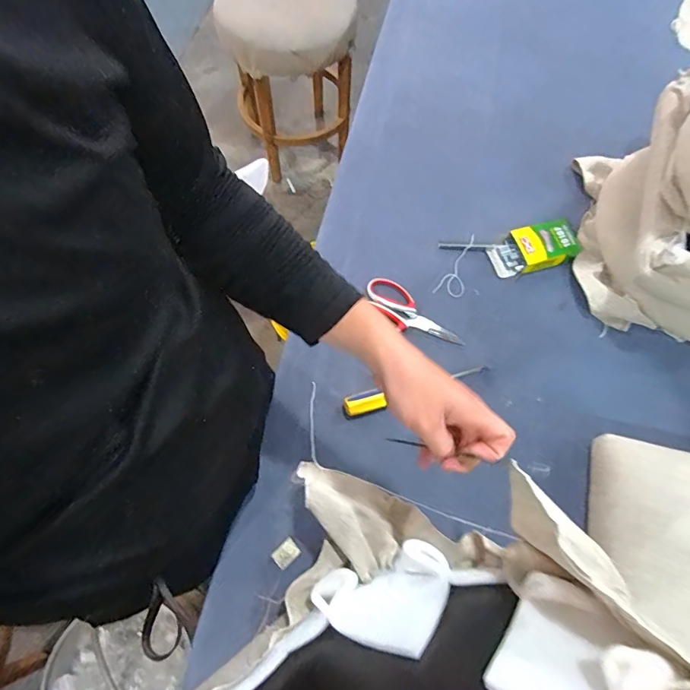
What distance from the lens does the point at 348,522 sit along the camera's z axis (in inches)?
22.05

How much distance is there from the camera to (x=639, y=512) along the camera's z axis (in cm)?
59.2

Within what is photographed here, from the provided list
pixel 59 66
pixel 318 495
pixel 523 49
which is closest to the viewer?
pixel 59 66

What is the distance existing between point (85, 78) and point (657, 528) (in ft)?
2.456

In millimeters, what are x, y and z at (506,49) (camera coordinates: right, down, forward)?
(398, -729, 1092)

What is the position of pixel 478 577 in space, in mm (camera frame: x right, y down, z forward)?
(160, 280, 533)

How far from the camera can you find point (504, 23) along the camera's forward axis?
114.4 cm

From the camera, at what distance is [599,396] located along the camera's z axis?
2.389 ft

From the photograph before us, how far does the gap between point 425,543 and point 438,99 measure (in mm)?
944

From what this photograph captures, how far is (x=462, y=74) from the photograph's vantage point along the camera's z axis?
1.048 m

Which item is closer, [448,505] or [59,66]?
[59,66]

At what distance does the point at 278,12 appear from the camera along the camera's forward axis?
1.448 metres

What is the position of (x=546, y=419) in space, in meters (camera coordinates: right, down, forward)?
(0.322, 0.118, 0.707)

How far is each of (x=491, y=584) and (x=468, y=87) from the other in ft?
3.329

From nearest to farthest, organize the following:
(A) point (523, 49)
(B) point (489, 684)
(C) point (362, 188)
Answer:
(B) point (489, 684) → (C) point (362, 188) → (A) point (523, 49)

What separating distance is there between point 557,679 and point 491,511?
9.08 inches

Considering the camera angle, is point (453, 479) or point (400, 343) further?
point (453, 479)

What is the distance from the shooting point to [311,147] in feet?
6.198

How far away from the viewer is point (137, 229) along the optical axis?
0.271 meters

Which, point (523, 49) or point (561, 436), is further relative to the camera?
point (523, 49)

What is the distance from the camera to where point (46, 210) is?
0.209 meters

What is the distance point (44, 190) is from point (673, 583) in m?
0.760

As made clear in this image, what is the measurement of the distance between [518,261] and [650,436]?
1.175 feet
